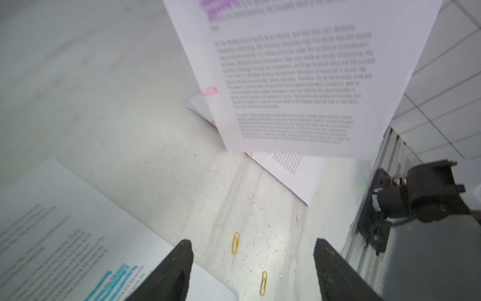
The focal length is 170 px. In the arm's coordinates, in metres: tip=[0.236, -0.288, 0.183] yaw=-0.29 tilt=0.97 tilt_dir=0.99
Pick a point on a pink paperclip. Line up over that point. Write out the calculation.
Pink paperclip: at (210, 91)
Going straight down, the gripper lands at: (203, 240)
Error right in the picture ≈ -0.026 m (measured parallel to the ground, though from here the point appears right of the landing spot)
Error up in the picture ≈ 0.149 m
Picture right, in the arm's axes = (cos(yaw), sin(yaw)) = (cos(-0.29), sin(-0.29)) = (0.958, -0.286)
Picture up, in the arm's axes = (-sin(yaw), cos(yaw)) = (0.286, 0.958)
Move = error right × picture right + error up × picture up = -0.026 × (0.958, -0.286) + 0.149 × (0.286, 0.958) = (0.018, 0.150) m
Goal = tip + move = (0.236, -0.288) + (0.018, 0.150) = (0.254, -0.138) m
Distance to move = √(0.018² + 0.150²) = 0.151 m
Lined up to begin with (within 0.02 m)? 0.151 ≥ 0.02, so no
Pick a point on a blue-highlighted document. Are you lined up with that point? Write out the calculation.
Blue-highlighted document: at (65, 234)
Going straight down, the gripper lands at: (203, 240)
Error right in the picture ≈ -0.155 m
Error up in the picture ≈ 0.007 m
Picture right, in the arm's axes = (cos(yaw), sin(yaw)) = (cos(-0.29), sin(-0.29)) = (0.958, -0.286)
Picture up, in the arm's axes = (-sin(yaw), cos(yaw)) = (0.286, 0.958)
Move = error right × picture right + error up × picture up = -0.155 × (0.958, -0.286) + 0.007 × (0.286, 0.958) = (-0.146, 0.051) m
Goal = tip + move = (0.236, -0.288) + (-0.146, 0.051) = (0.090, -0.237) m
Distance to move = √((-0.146)² + 0.051²) = 0.155 m
Lined up (within 0.02 m)? 0.155 ≥ 0.02, so no
